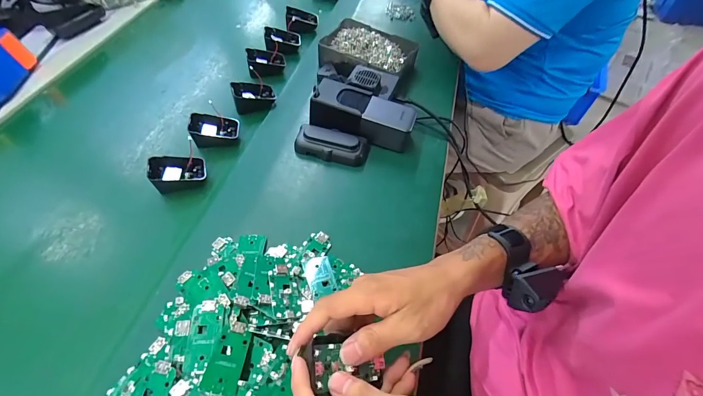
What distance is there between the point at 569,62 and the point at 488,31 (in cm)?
20.3

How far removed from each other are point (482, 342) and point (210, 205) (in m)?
0.41

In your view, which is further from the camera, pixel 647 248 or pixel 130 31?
pixel 130 31

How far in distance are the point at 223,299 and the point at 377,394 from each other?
190 mm

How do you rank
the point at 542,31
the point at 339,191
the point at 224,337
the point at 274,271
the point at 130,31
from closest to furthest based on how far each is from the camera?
the point at 224,337, the point at 274,271, the point at 339,191, the point at 542,31, the point at 130,31

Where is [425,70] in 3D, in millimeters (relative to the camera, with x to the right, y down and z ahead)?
(141, -243, 647)

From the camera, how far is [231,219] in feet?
1.53

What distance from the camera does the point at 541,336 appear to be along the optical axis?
0.39 metres

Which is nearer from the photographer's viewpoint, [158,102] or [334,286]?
[334,286]

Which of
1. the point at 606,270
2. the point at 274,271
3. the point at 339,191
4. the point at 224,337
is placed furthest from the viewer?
the point at 339,191

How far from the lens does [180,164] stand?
0.47 metres

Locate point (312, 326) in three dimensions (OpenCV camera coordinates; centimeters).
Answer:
(-3.0, 10.1, 26.4)

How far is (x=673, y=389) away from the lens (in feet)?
0.71

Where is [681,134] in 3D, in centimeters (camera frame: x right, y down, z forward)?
(22.5, -4.3, 23.1)

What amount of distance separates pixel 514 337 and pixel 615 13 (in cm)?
55.6

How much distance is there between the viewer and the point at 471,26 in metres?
0.57

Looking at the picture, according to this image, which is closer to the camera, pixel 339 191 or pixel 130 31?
pixel 339 191

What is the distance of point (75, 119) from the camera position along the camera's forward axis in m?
0.66

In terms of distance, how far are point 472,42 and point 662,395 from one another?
20.65 inches

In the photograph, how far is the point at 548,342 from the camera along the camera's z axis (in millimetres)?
378

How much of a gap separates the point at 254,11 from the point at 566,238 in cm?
77.4

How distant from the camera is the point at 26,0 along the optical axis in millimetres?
734

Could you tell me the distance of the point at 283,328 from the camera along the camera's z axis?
351 mm
